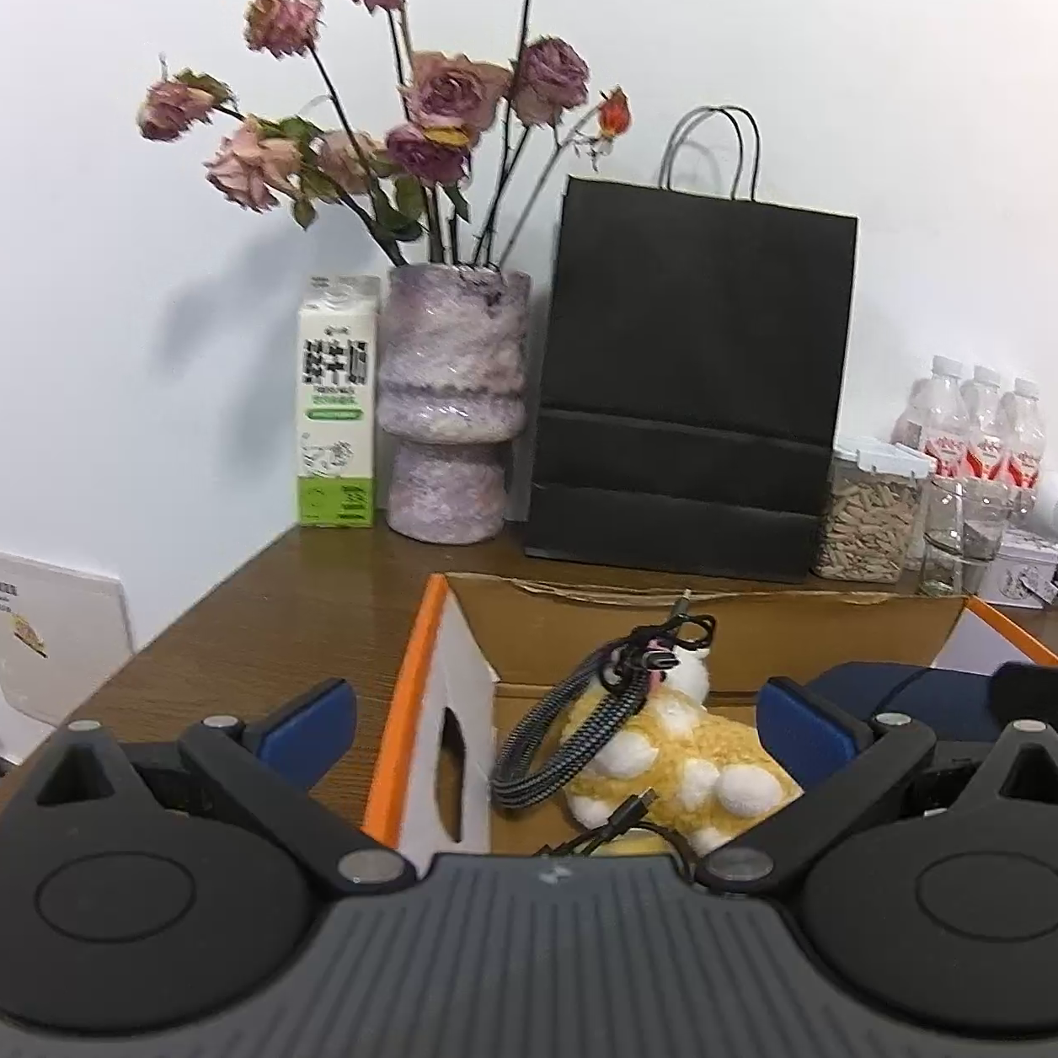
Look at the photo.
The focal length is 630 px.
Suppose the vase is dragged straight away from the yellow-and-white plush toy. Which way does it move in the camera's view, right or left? Left
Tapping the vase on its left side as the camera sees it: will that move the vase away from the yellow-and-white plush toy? No
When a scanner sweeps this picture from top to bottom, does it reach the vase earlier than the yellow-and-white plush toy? Yes
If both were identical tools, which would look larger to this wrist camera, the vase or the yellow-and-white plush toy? The yellow-and-white plush toy
